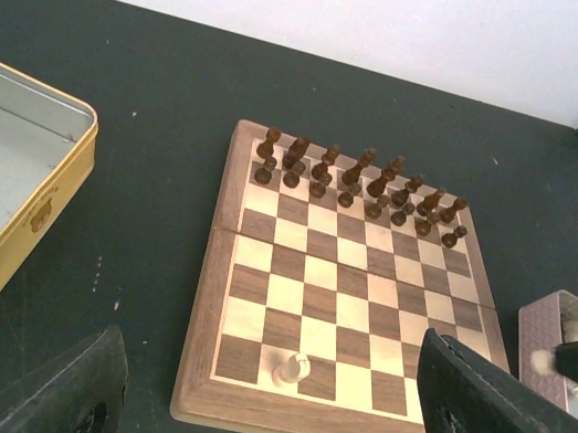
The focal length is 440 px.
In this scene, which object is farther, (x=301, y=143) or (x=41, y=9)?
(x=41, y=9)

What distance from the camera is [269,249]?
0.369 meters

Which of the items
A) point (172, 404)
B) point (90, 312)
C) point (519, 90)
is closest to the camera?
point (172, 404)

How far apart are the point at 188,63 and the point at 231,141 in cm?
13.5

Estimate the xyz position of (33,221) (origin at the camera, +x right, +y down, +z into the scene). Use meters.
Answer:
(-0.180, 0.004, 0.296)

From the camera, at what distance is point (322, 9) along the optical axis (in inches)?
23.61

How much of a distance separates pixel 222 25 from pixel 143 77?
19.3 centimetres

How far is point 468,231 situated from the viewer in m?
0.491

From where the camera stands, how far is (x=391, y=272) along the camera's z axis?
0.410 m

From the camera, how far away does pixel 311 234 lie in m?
0.396

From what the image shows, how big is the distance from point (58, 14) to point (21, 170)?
0.230 m

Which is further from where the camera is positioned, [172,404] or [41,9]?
[41,9]

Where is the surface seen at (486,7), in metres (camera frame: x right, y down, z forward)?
(0.288, -0.305, 0.631)

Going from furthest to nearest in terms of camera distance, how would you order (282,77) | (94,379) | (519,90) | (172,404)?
(519,90)
(282,77)
(172,404)
(94,379)

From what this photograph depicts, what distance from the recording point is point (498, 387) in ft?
0.224

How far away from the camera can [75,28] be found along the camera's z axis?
1.525 feet

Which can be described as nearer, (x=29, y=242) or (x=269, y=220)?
(x=29, y=242)

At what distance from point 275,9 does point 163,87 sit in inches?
8.92

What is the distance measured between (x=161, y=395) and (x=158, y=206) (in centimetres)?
15.9

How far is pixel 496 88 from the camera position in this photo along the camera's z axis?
0.772 metres

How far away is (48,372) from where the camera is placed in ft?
0.228

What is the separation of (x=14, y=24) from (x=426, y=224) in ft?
1.560

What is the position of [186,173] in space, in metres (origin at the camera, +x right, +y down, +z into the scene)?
(-0.098, -0.041, 0.411)
